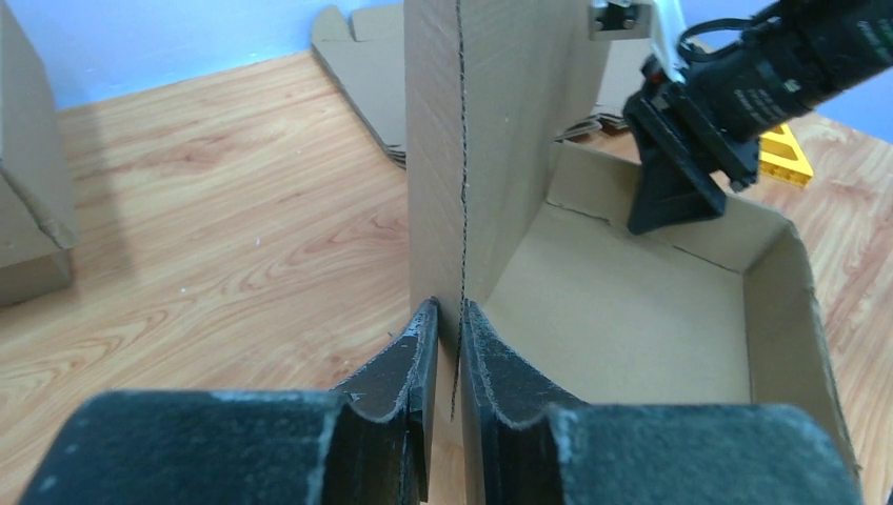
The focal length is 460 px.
left/right shift for the box at column 38, row 230 = Left by 22.5 cm.
forward gripper travel left to the box at column 38, row 230 = 8.3 cm.
